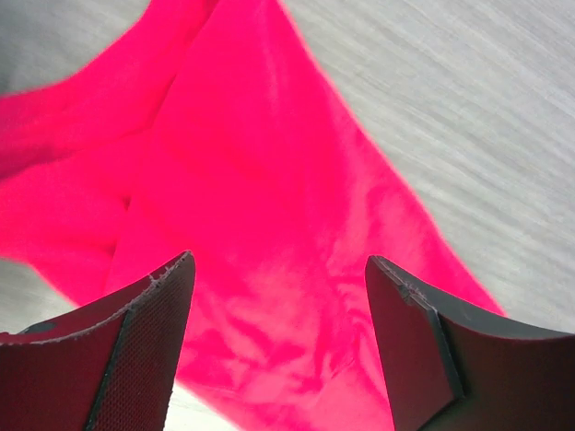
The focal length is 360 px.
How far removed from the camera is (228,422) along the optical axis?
25.6cm

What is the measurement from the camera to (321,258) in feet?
0.832

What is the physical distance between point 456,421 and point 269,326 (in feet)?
0.615

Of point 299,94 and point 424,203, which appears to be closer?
point 299,94

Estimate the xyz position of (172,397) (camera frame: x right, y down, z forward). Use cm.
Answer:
(-7.9, 12.5, 24.6)

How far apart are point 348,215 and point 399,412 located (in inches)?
6.25

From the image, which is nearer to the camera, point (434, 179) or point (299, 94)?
point (299, 94)

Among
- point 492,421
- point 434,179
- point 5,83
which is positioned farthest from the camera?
point 434,179

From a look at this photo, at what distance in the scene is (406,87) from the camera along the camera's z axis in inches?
10.13

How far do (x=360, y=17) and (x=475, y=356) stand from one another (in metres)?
0.240

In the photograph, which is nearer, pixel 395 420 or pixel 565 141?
pixel 395 420

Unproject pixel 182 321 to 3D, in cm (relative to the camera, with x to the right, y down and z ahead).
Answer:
(-3.8, 3.9, 13.1)

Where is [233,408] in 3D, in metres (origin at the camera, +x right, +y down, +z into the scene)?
(-0.038, 0.138, 0.255)

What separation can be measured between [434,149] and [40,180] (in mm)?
260

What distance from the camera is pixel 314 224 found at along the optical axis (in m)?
0.249

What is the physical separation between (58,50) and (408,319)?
0.234m

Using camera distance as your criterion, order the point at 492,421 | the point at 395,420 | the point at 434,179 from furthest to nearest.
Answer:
the point at 434,179 > the point at 395,420 > the point at 492,421

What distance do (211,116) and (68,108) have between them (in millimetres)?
82

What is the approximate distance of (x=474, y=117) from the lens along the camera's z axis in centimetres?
27.2

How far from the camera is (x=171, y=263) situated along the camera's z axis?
0.133m

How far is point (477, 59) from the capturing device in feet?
0.876

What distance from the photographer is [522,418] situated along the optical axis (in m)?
0.058

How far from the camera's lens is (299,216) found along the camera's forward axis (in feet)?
0.808
